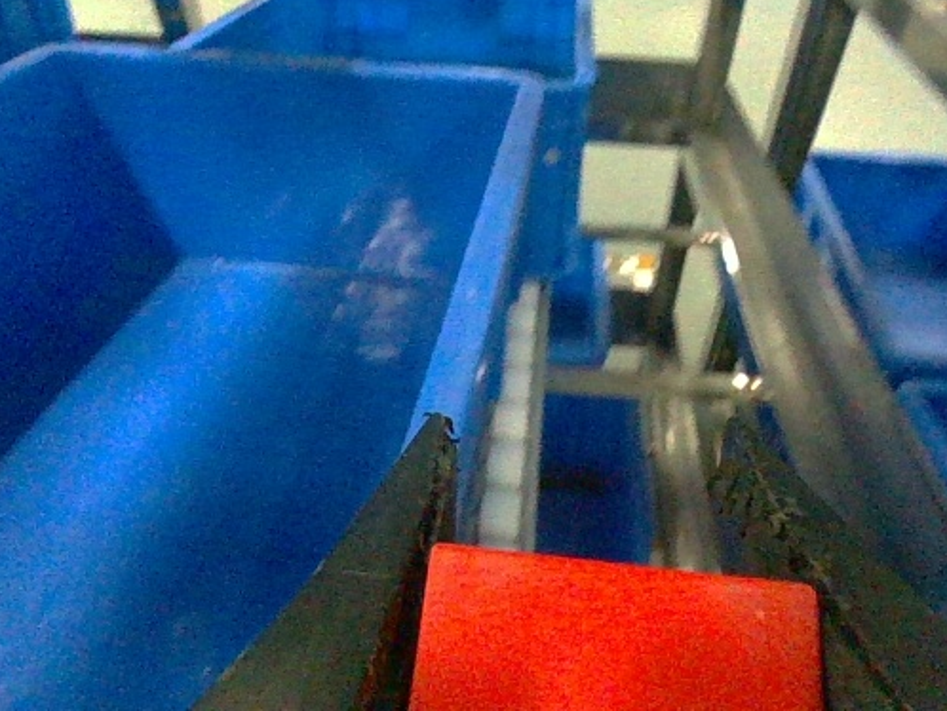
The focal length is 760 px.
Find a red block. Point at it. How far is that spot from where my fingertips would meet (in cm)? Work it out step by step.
Where the fingertips would meet: pixel (581, 443), depth ≈ 10.1 cm
Red block: pixel (525, 634), depth ≈ 6.8 cm
Ahead = object depth - fingertip depth = 6.8 - 10.1 = -3.3 cm
Right of the fingertips ≈ -0.8 cm
Down from the fingertips ≈ 1.0 cm
Straight-line distance = sqrt(ahead^2 + right^2 + down^2) = sqrt((-3.3)^2 + (-0.8)^2 + 1.0^2) = 3.5 cm
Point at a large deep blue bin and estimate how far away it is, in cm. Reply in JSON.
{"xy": [191, 284], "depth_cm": 57.5}
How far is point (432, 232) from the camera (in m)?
0.552
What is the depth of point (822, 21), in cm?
79.7
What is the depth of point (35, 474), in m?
0.430
